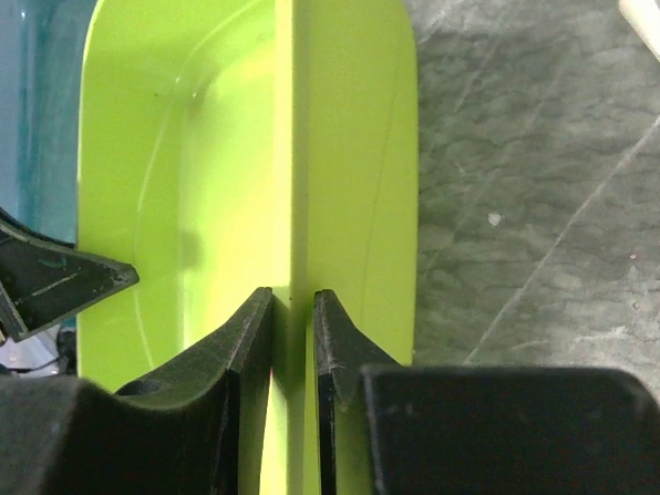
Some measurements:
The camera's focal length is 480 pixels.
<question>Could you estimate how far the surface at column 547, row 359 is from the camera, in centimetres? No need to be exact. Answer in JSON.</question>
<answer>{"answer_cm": 21}</answer>
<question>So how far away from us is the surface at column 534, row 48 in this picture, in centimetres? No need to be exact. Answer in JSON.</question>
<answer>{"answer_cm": 21}</answer>
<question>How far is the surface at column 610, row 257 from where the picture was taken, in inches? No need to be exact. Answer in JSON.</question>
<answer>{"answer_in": 8}</answer>
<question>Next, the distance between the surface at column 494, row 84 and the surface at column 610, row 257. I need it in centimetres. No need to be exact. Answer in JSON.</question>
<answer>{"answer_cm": 9}</answer>
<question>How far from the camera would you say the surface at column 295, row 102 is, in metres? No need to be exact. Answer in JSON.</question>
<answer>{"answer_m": 0.14}</answer>
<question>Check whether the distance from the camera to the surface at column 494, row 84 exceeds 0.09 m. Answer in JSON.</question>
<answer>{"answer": true}</answer>
